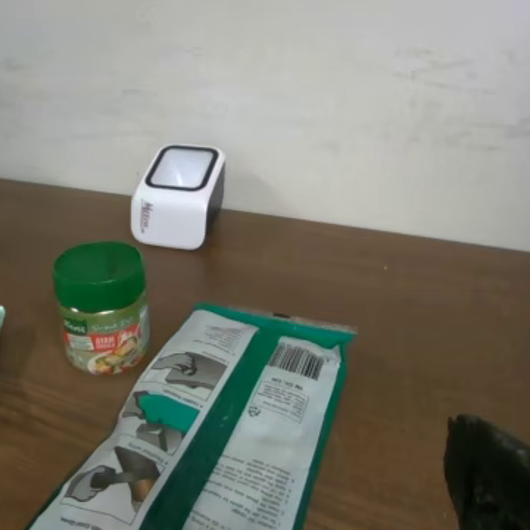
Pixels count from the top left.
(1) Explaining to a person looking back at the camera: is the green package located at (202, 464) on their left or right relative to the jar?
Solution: left
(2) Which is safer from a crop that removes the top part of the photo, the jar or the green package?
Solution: the green package
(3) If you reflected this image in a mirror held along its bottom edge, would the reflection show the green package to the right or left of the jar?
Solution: right
